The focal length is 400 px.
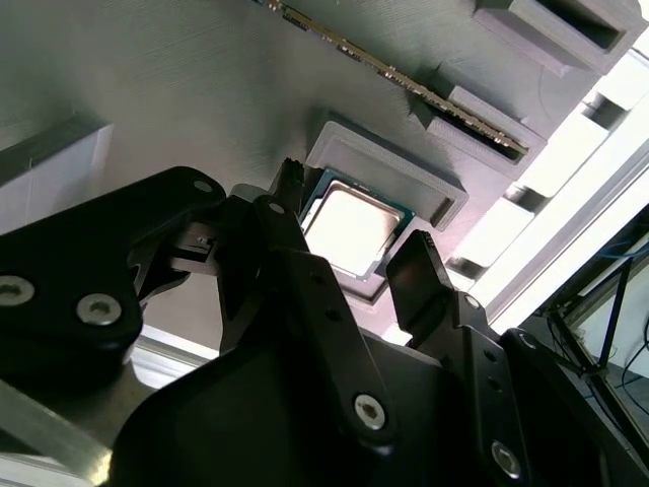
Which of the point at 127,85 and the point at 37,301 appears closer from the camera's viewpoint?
the point at 37,301

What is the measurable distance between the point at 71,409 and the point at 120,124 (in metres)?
0.12

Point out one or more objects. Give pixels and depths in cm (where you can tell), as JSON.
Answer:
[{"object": "grey fixture block", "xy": [59, 175], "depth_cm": 12.8}, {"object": "memory stick", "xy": [406, 86]}, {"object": "cpu", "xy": [350, 226], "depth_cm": 14.9}]

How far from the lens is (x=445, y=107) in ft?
0.37

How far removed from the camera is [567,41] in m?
0.10

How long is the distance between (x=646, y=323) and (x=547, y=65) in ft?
4.42

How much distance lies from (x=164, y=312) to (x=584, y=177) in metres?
0.19

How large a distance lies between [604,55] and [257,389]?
12.1 cm

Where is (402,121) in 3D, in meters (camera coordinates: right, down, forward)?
(0.028, -0.042, 0.141)

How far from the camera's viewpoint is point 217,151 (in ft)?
0.49

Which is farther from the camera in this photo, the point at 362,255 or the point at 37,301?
the point at 362,255

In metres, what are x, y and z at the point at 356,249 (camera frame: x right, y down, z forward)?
(0.013, 0.003, 0.154)

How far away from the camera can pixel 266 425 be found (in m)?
0.06

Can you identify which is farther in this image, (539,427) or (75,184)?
(75,184)

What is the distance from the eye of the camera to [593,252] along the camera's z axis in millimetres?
176

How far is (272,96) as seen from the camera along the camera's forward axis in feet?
0.45

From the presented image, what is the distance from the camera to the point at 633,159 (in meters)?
0.15

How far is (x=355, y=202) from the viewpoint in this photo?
0.471 ft
